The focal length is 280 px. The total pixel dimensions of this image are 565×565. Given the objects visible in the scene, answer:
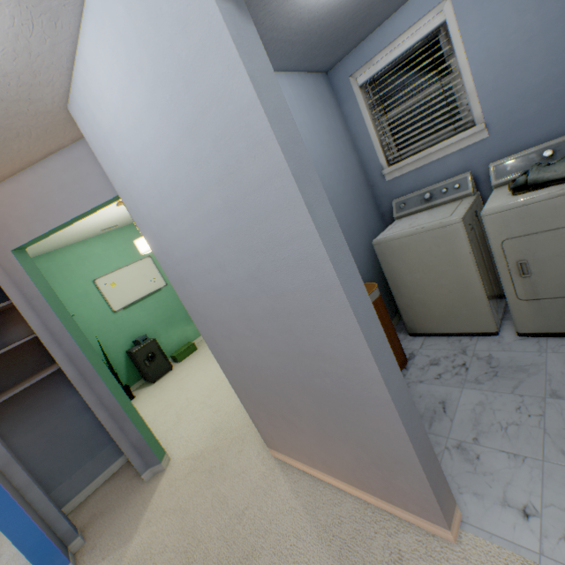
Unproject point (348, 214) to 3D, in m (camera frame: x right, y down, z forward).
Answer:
(0.61, -0.62, 2.60)

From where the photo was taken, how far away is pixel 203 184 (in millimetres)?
1105

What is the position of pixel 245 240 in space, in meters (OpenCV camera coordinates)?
(-0.14, -0.16, 1.10)

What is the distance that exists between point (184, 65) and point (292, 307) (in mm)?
884

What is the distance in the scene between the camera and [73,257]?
4402mm

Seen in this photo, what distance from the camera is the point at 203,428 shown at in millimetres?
2758

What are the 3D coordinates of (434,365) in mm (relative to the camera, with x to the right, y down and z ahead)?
(1152, 631, 2137)

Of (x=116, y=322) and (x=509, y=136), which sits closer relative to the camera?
(x=509, y=136)

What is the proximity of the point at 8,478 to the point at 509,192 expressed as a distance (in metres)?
3.87

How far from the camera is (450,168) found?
2.46 meters

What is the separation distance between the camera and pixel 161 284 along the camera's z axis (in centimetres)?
520

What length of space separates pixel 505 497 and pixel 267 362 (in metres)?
1.20

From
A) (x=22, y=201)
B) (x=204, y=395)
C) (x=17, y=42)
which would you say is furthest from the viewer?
(x=204, y=395)

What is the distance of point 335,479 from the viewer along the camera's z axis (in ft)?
5.22

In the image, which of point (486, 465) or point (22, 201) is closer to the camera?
point (486, 465)

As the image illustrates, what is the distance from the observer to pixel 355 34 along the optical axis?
2248mm

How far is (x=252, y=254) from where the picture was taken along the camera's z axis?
3.66 feet

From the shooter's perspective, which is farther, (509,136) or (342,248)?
(509,136)

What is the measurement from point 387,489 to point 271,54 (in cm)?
267

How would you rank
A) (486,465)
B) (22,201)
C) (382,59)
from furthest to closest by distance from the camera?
(382,59) → (22,201) → (486,465)

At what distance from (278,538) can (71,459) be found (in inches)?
85.8

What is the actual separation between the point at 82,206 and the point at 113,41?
123 centimetres

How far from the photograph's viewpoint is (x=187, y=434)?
279 centimetres
